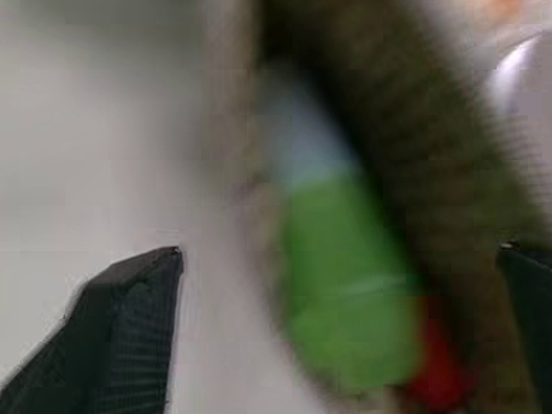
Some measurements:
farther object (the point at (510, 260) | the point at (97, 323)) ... The point at (510, 260)
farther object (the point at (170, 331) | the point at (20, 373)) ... The point at (170, 331)
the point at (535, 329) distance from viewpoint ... 3 inches
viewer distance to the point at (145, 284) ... 3 inches
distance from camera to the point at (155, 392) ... 3 inches
